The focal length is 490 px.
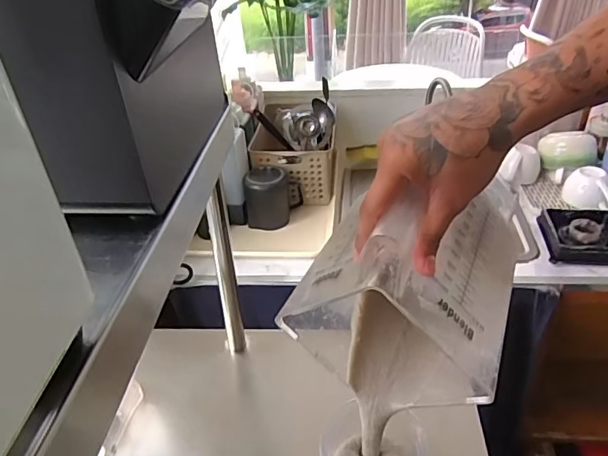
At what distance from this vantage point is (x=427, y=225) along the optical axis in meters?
0.346

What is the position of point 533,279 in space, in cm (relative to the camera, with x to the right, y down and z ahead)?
(39.3, 8.8, 83.2)

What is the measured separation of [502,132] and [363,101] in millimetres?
885

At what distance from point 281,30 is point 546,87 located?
7.529ft

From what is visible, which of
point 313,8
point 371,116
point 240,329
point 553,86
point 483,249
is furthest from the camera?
point 313,8

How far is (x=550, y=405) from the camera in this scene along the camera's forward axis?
1.110 metres

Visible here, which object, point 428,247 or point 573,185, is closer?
point 428,247

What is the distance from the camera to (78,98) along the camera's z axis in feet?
1.049

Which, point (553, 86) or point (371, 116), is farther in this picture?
point (371, 116)

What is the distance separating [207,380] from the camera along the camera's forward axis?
687 mm

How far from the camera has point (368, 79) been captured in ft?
7.231

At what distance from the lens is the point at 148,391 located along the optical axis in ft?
2.232

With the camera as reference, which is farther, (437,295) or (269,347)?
(269,347)

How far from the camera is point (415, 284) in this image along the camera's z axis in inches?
13.91

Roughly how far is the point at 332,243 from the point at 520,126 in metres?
0.195

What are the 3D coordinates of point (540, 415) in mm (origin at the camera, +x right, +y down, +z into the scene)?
(532, 421, 1104)

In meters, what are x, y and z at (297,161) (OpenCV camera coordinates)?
(-0.012, -0.136, 1.005)

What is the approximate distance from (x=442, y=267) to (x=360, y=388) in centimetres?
14.7

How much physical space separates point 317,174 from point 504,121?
70.4cm

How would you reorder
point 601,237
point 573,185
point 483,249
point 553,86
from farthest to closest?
point 573,185, point 601,237, point 483,249, point 553,86

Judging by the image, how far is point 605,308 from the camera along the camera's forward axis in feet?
2.722

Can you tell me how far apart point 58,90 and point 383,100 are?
95.6 cm

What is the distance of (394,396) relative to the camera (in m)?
0.436
